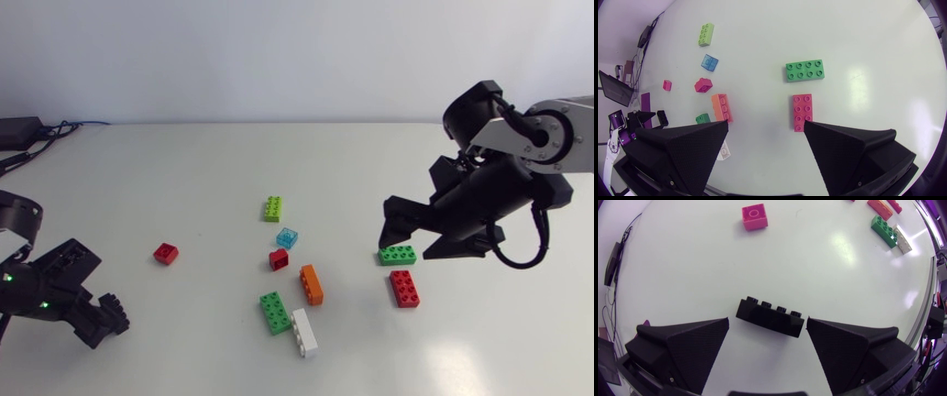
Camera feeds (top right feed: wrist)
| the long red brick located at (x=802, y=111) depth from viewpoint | 0.194 metres |
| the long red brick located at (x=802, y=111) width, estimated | 0.032 metres |
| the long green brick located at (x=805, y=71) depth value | 0.197 metres |
